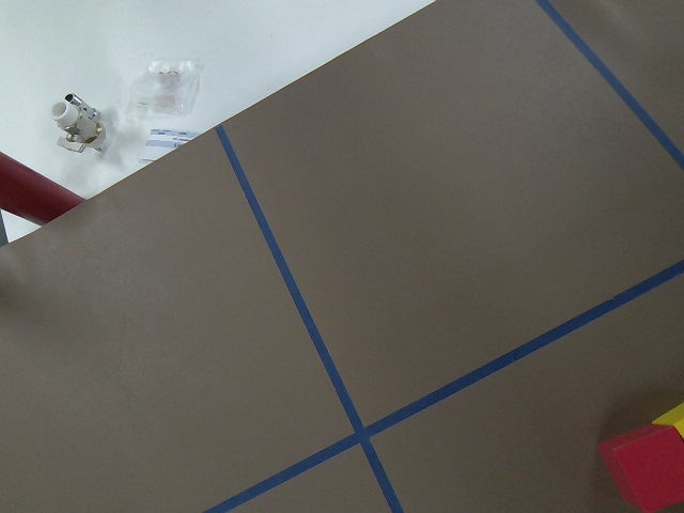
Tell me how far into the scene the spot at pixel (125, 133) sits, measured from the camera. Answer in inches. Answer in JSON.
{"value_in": 29.9}

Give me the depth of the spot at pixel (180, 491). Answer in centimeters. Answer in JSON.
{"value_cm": 50.1}

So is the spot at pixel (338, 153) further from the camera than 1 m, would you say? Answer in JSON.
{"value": false}

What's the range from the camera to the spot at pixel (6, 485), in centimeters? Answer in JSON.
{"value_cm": 54.3}

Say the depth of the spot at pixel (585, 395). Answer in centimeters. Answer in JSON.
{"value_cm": 44.7}

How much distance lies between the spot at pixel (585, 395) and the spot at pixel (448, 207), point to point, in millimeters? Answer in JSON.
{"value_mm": 221}

